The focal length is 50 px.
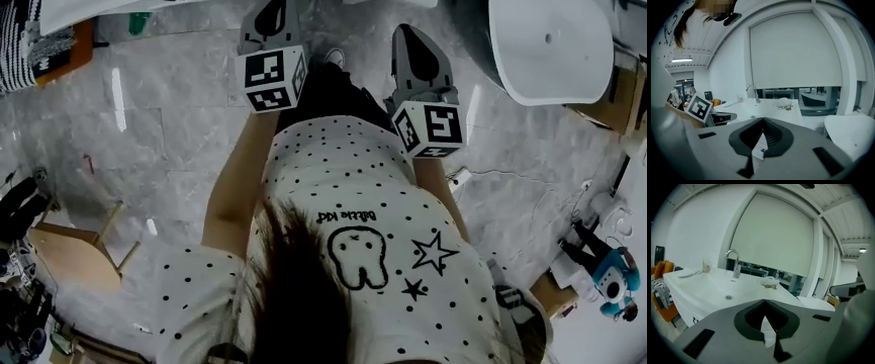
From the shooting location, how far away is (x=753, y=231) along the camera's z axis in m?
0.66

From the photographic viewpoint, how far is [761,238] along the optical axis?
27.85 inches

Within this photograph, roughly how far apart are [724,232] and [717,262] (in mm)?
372

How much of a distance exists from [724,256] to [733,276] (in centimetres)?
34.6

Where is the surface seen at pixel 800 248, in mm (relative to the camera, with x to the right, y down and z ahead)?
(703, -481, 839)

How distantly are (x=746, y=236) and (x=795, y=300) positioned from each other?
93.1cm

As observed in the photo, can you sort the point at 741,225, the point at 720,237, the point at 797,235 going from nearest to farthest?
the point at 720,237 → the point at 741,225 → the point at 797,235

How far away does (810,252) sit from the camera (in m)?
0.90

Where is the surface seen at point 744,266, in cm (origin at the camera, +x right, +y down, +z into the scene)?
(-46.1, -18.2, 132.5)

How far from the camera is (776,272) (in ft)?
2.98

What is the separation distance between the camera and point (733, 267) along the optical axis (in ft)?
3.24

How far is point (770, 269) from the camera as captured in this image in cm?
105.2

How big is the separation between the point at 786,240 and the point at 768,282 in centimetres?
76.6

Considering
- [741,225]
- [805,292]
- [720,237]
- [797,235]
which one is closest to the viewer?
[720,237]

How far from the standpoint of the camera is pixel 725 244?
557 mm

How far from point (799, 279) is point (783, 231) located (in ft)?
4.13

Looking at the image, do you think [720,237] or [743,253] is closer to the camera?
[720,237]

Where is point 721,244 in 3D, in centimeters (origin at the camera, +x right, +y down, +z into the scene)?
(-48.2, -33.1, 48.2)

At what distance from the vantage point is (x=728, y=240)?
590 mm

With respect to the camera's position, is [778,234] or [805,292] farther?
[805,292]

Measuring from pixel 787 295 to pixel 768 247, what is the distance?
681 millimetres

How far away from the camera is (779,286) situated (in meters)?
0.58

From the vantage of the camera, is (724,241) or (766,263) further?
(766,263)
